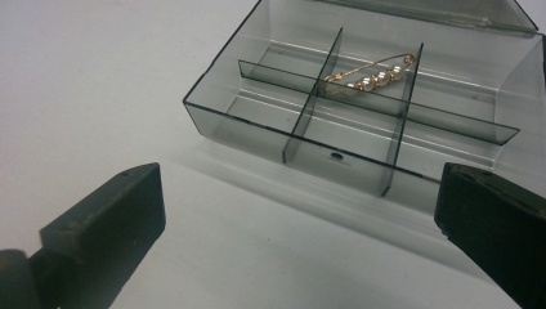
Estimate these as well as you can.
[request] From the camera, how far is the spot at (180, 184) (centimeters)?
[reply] 18.2 cm
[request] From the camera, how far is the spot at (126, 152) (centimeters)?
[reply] 19.9 cm
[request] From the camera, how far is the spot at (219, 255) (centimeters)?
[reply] 15.7 cm
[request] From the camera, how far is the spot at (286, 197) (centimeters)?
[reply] 17.2 cm
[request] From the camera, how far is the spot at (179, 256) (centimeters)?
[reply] 15.9 cm
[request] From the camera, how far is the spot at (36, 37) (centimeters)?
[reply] 28.0 cm
